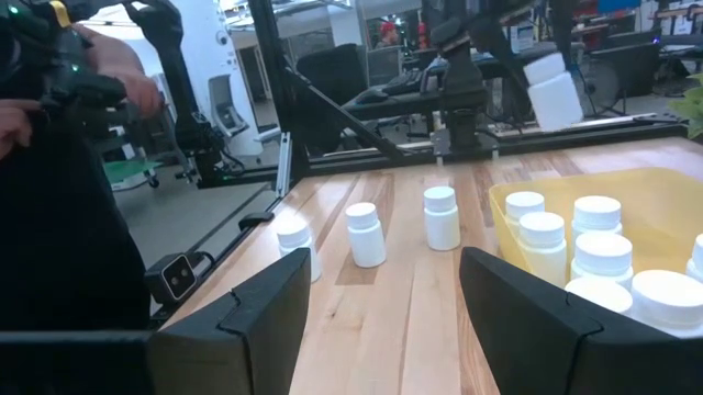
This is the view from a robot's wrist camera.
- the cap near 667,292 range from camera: 0.214 m
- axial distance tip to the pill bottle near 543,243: 0.182 m
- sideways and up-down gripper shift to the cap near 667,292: right: 0.179 m and down: 0.072 m
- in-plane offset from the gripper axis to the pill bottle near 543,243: right: 0.155 m and down: 0.089 m
